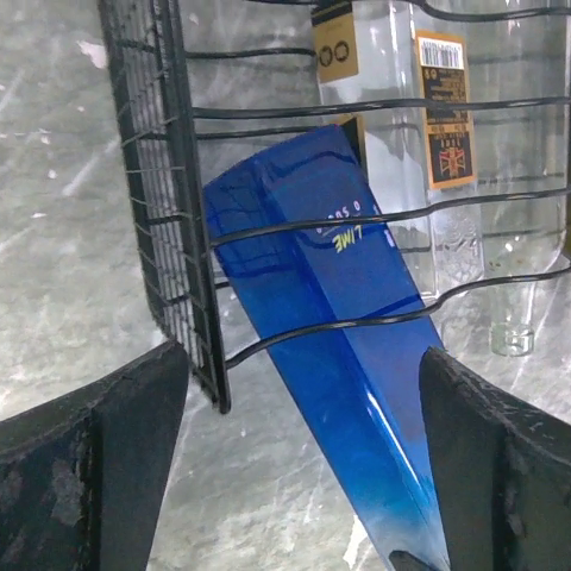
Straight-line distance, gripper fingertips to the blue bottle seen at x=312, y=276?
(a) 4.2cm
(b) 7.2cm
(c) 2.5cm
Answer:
b
